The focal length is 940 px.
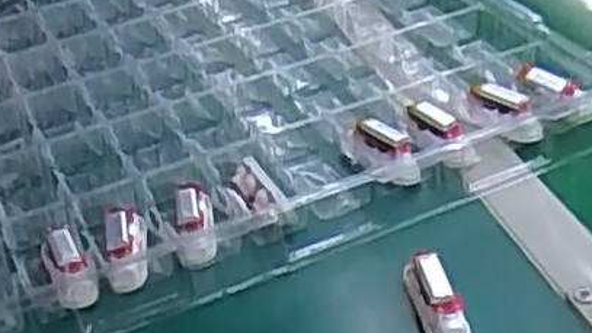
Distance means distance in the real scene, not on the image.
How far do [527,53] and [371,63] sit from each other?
116 millimetres

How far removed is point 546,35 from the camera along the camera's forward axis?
67.8 centimetres

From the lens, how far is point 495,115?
61.2 centimetres

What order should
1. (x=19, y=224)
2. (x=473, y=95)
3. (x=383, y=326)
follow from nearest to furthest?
(x=383, y=326) → (x=19, y=224) → (x=473, y=95)

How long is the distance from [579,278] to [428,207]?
0.099 metres

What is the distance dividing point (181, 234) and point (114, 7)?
1.206ft

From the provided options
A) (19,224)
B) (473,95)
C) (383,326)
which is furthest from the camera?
(473,95)

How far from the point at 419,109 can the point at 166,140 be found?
0.578ft

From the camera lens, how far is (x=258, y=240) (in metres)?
0.551

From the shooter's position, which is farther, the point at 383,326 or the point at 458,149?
the point at 458,149

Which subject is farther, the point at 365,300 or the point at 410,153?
the point at 410,153

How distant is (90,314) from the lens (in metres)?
0.506

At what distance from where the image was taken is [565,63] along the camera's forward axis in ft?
2.175

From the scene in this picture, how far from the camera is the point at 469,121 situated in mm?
629

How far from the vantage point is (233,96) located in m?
0.685

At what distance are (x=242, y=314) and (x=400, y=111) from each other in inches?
7.14

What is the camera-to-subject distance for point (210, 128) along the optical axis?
26.00 inches

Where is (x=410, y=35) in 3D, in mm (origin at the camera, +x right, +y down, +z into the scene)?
(89, -102, 732)

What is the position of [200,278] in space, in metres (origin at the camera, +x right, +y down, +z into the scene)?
(-0.054, 0.063, 0.529)

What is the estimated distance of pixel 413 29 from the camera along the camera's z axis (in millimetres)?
724

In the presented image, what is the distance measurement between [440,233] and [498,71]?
143mm

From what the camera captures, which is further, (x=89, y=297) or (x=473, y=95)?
(x=473, y=95)

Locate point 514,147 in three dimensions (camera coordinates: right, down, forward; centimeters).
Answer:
(13.8, -1.2, 60.3)
